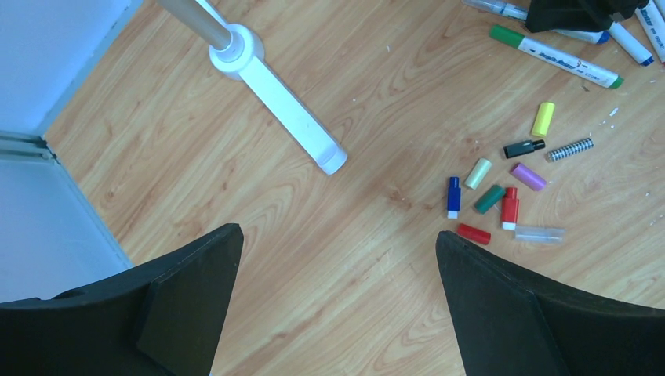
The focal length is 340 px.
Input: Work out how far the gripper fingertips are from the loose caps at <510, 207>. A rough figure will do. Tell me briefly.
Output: Around 9 inches to the loose caps at <510, 207>.
